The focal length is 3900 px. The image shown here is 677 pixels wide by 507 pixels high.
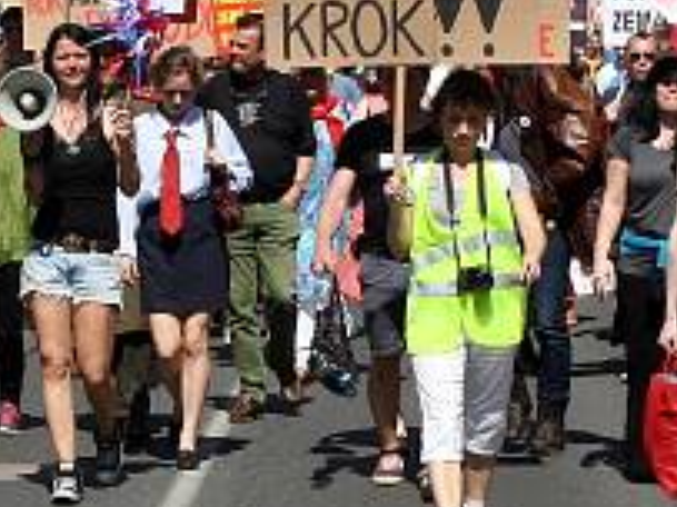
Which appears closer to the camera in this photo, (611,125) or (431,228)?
(431,228)

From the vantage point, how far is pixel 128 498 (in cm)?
1328

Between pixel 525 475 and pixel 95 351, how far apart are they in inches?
62.7

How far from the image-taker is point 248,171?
1465cm

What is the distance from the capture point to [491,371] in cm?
1158

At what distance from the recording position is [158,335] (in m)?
14.0

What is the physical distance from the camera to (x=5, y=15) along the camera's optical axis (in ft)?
96.7

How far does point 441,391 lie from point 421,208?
24.3 inches

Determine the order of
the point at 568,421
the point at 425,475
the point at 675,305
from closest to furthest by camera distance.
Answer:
the point at 675,305 → the point at 425,475 → the point at 568,421

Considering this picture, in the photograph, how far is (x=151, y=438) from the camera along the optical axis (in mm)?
15158

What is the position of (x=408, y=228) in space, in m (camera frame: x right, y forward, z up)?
(0.21, 11.84, 0.08)

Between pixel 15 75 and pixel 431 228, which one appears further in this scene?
pixel 15 75

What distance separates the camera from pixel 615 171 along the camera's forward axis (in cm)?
1244

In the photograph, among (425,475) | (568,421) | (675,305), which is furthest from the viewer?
(568,421)

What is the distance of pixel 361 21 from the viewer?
544 inches

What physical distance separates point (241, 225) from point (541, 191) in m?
2.21

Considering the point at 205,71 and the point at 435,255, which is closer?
the point at 435,255

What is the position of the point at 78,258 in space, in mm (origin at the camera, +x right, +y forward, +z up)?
(-922, 13812, -18)

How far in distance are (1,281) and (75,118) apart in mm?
1515

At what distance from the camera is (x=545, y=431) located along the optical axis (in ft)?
47.6

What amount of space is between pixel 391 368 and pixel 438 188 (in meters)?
1.64

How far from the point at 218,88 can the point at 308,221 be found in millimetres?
1322

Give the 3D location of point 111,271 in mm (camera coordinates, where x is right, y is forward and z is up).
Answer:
(-805, 13839, -65)
